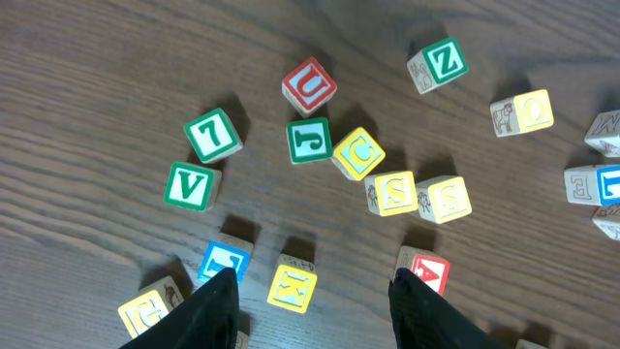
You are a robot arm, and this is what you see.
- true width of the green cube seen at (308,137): 3.0cm.
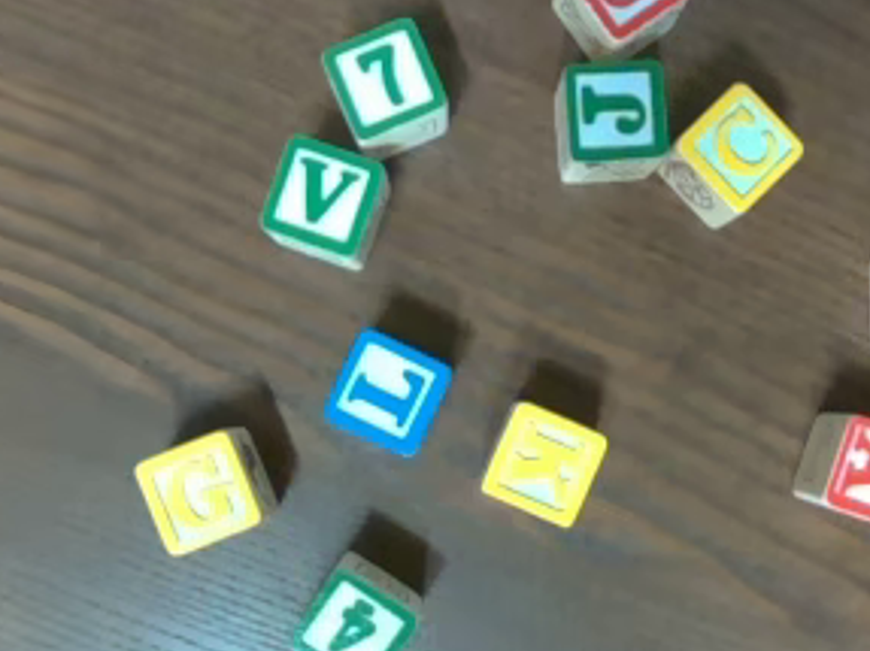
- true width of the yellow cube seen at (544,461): 3.1cm.
